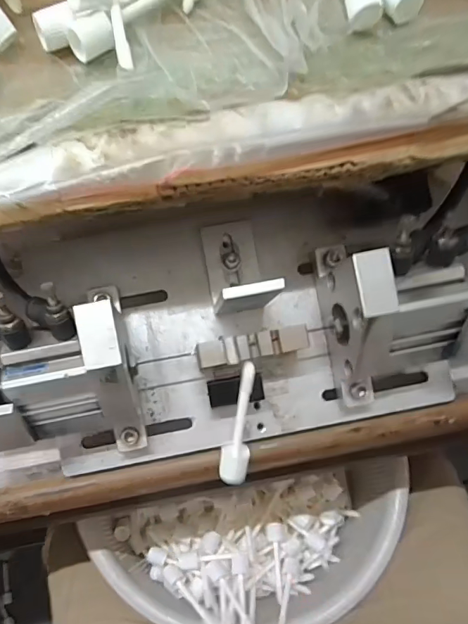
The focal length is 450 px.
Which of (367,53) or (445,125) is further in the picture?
(367,53)

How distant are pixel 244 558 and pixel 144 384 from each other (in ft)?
0.872

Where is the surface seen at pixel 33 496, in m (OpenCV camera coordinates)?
(-0.140, 0.129, 0.281)

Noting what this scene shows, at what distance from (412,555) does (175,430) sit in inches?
12.59

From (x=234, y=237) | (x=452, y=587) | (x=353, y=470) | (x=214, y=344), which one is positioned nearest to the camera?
(x=214, y=344)

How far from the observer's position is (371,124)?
0.798ft

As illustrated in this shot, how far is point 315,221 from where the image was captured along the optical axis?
0.341 m

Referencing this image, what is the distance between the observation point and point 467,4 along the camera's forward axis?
30.9 centimetres

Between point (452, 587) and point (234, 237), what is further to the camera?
point (452, 587)

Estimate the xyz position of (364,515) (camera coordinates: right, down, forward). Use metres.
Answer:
(0.147, 0.238, 0.500)

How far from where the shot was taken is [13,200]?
0.222 meters

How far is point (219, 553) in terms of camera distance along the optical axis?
1.475 ft

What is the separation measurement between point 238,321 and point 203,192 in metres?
0.105

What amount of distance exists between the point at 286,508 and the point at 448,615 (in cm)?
17.7

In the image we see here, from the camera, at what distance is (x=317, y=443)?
31.6 centimetres

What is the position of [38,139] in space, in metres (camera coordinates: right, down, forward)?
(-0.099, -0.083, 0.230)

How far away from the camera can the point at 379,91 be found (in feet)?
0.813

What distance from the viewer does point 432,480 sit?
520mm

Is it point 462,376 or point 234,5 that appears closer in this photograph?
point 234,5

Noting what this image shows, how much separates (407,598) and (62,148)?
48.8 cm

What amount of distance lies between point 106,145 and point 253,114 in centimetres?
7.5

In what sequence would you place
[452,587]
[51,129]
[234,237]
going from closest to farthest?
1. [51,129]
2. [234,237]
3. [452,587]

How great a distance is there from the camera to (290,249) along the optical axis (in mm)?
331
